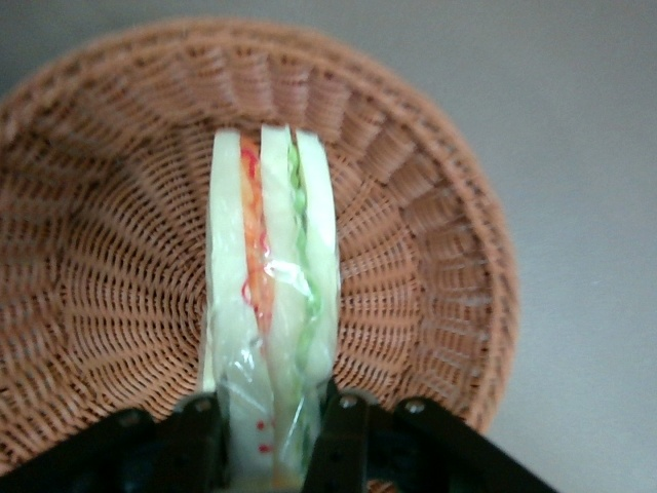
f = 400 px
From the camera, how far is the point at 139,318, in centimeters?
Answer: 24.1 centimeters
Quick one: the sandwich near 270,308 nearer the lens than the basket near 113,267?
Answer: yep
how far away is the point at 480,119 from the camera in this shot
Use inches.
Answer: 9.7 inches
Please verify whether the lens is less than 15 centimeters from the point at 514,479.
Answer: yep
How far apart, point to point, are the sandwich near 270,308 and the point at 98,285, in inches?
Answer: 5.9 inches
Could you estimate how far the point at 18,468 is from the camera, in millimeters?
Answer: 88 millimeters
